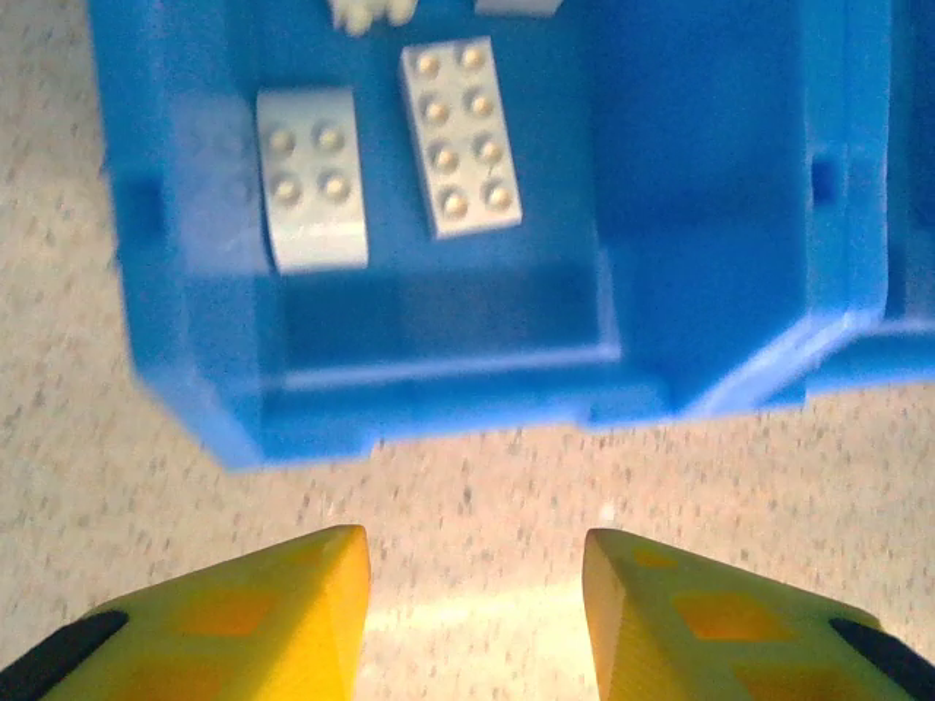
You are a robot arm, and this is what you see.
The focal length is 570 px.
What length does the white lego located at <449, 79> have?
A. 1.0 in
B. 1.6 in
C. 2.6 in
C
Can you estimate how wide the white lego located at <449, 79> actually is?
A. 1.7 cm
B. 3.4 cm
B
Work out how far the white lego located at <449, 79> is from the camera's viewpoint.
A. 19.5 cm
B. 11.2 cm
A
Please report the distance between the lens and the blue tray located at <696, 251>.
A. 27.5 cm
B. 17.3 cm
B
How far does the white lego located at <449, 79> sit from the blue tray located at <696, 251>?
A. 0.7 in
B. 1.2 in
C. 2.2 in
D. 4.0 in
D
